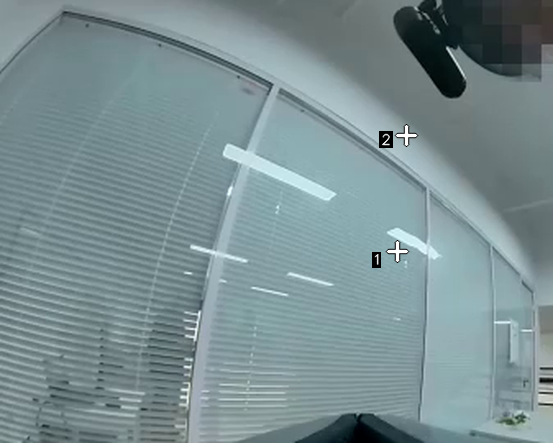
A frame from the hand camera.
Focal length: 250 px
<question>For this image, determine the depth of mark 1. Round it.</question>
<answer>1.3 m</answer>
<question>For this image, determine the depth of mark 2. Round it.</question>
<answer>1.7 m</answer>
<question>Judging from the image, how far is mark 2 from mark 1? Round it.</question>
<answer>1.0 m</answer>
